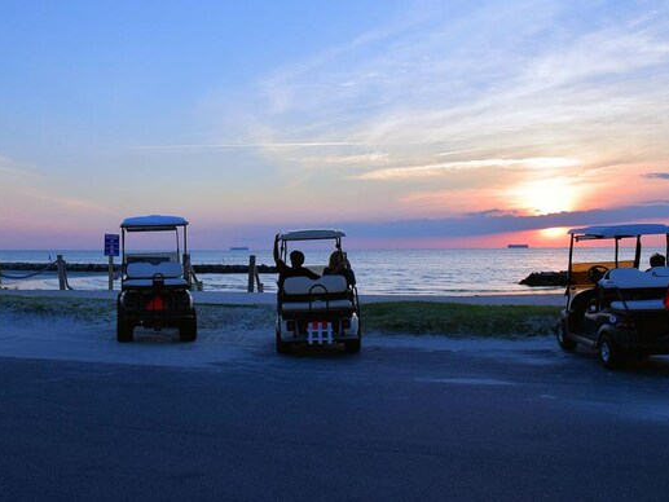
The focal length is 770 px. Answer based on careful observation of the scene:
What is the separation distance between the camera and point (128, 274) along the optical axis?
15.0 meters

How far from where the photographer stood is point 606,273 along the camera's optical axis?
38.3ft

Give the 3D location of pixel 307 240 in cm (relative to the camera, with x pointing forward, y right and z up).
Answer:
(1468, -52, 21)

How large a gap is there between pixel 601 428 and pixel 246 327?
34.7ft

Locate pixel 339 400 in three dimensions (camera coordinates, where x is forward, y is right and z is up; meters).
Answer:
(8.51, 0.06, -1.66)

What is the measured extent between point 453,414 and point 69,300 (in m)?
14.6

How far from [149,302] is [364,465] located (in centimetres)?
940

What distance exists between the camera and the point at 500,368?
36.8 feet

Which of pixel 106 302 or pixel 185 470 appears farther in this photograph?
pixel 106 302

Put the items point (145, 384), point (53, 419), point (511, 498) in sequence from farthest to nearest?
point (145, 384) → point (53, 419) → point (511, 498)

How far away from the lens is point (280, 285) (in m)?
13.1

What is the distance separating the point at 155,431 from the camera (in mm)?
6936

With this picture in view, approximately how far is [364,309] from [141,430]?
11.4m

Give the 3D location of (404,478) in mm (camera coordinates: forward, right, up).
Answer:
(5553, 505, -1641)

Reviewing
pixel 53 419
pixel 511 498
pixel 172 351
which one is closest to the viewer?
pixel 511 498

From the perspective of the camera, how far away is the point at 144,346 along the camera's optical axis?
45.8 ft

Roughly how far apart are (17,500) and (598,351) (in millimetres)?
9866

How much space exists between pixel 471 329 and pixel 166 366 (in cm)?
665

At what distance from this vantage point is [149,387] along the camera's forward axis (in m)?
9.31

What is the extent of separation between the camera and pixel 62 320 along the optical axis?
17.9 m

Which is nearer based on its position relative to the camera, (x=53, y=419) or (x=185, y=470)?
(x=185, y=470)

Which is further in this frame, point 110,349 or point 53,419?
point 110,349

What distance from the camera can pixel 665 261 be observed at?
12435mm
